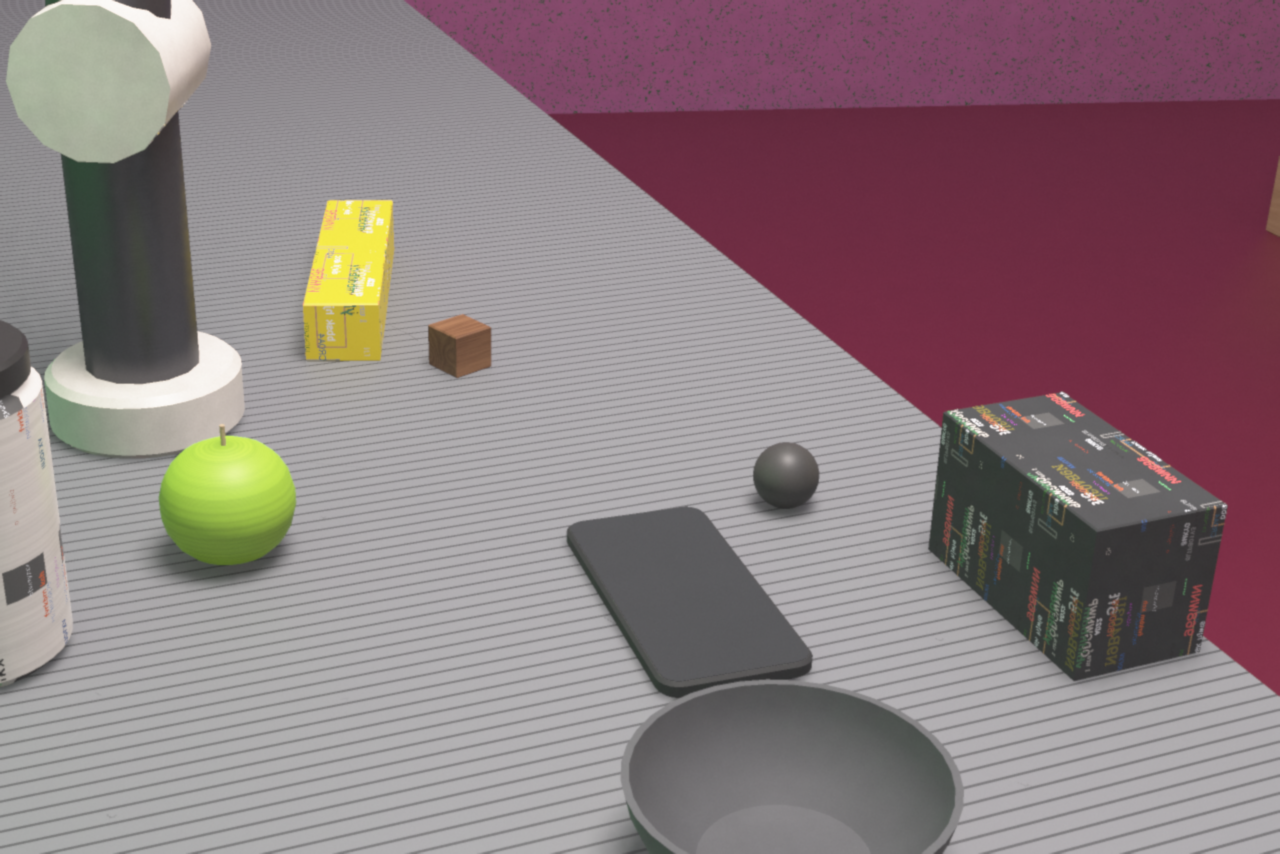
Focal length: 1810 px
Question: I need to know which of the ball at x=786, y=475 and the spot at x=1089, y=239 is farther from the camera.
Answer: the spot at x=1089, y=239

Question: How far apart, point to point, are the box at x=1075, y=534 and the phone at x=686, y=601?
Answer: 17.6 cm

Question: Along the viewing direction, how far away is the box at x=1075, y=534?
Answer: 76.7 cm

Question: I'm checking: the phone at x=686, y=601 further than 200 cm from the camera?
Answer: no

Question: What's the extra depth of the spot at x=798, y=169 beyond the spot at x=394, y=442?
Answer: 309.5 cm

